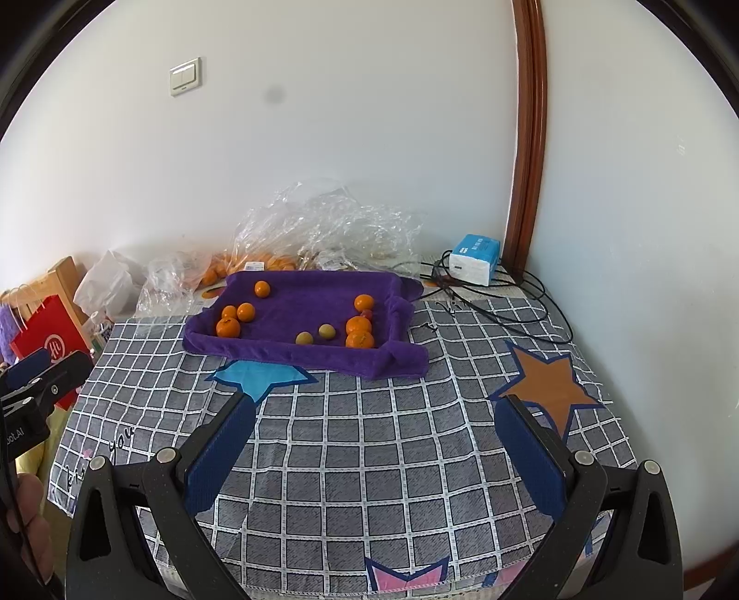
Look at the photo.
nearer of the spot at pixel <587, 152> and the spot at pixel <451, 463>: the spot at pixel <451, 463>
farther one between the spot at pixel <386, 489> and the spot at pixel <349, 157>: the spot at pixel <349, 157>
distance camera to the spot at pixel <540, 503>: 6.2 centimeters
depth reading for the spot at pixel <570, 293>: 49.4 centimeters
the spot at pixel <562, 277> observed depth: 52.1 centimeters
distance the spot at pixel <386, 489> to the spot at pixel <451, 463>: 7.5 centimeters
